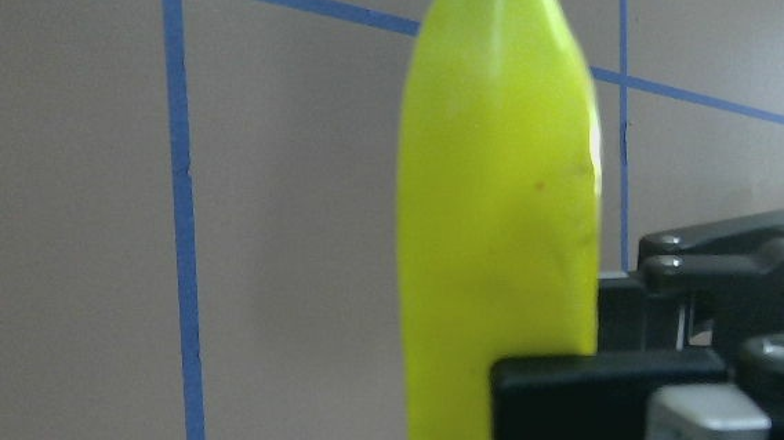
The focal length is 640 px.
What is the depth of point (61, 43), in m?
0.300
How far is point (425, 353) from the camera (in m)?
0.124
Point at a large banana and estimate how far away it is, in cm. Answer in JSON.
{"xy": [498, 152], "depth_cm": 11.0}
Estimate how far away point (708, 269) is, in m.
0.136
